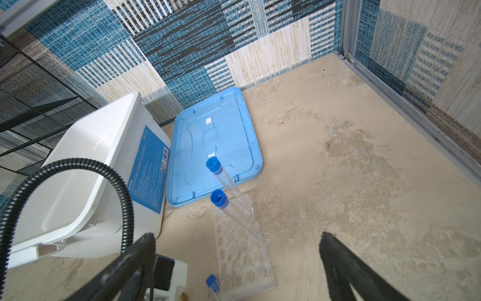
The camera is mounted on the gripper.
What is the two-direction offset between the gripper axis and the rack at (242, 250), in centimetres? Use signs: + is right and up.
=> [1.0, -19.3]
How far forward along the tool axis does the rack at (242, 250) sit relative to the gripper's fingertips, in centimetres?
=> 12.7
